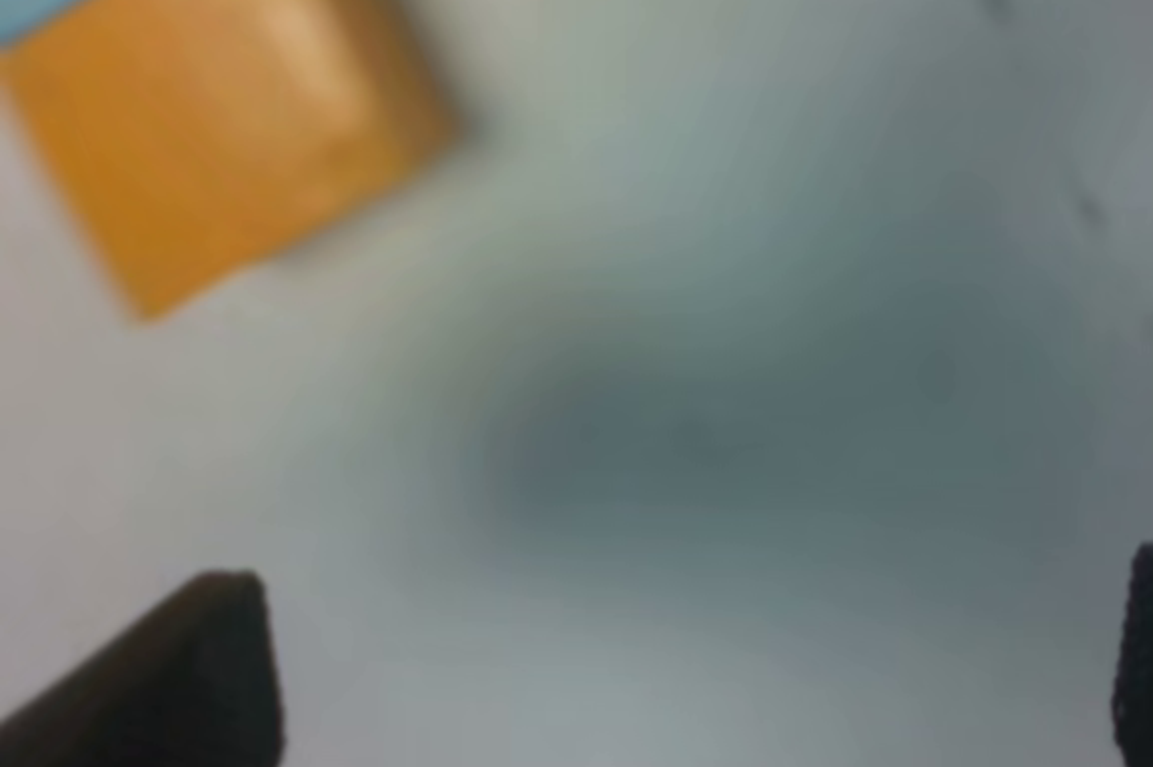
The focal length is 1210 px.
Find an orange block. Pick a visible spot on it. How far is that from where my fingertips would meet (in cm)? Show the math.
Where the fingertips would meet: at (668, 614), depth ≈ 12.0 cm
Orange block: at (242, 90), depth ≈ 16.7 cm
Forward = object depth - fingertip depth = 16.7 - 12.0 = 4.7 cm
Right of the fingertips ≈ -5.7 cm
Down from the fingertips ≈ -6.0 cm
Straight-line distance = sqrt(forward^2 + right^2 + down^2) = sqrt(4.7^2 + (-5.7)^2 + (-6.0)^2) = 9.5 cm
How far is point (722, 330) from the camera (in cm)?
20.4
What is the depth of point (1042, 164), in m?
0.203
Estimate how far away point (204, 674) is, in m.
0.099
